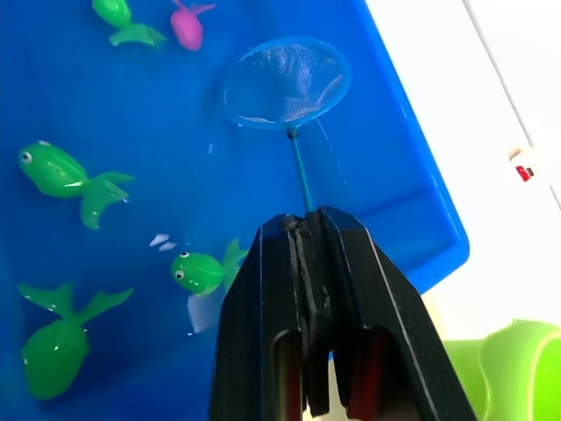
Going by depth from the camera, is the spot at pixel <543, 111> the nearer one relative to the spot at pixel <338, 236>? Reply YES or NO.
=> NO
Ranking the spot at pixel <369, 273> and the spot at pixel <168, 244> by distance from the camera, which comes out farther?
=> spot at pixel <168, 244>
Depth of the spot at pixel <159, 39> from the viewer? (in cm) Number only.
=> 18.8
